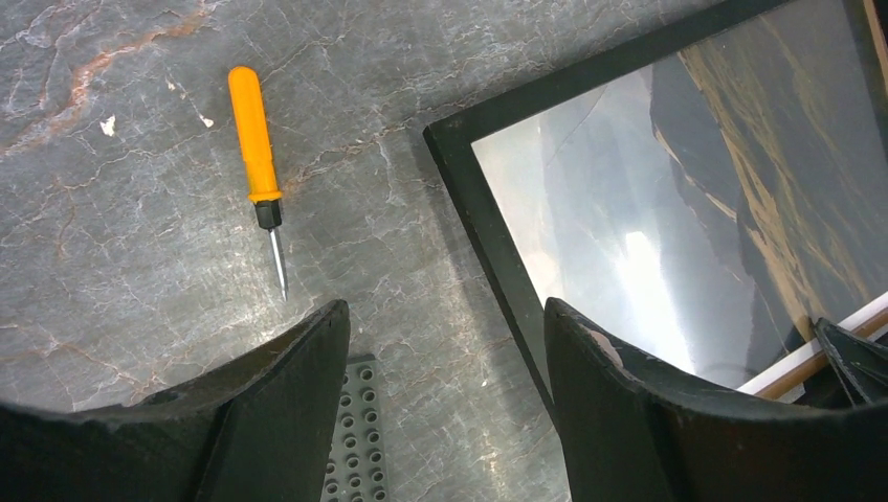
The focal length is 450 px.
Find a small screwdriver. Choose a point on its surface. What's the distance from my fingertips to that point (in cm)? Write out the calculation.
Where the fingertips would meet: pixel (445, 309), depth ~ 14.9 cm
Small screwdriver: pixel (266, 196), depth ~ 25.6 cm
Ahead = object depth - fingertip depth = 25.6 - 14.9 = 10.7 cm
Right of the fingertips ~ -10.3 cm
Down from the fingertips ~ -5.1 cm
Total distance = sqrt(ahead**2 + right**2 + down**2) = sqrt(10.7**2 + (-10.3)**2 + (-5.1)**2) = 15.7 cm
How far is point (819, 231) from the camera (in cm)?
42.1
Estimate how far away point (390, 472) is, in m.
0.337
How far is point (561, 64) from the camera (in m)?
0.317
